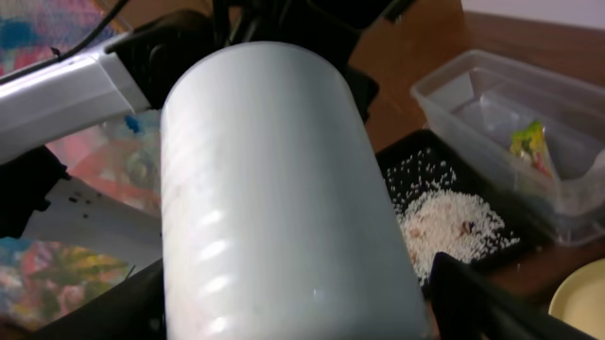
> Give the distance from the end effector fingertips to the yellow plate at column 579, row 298.
around 14.4 inches
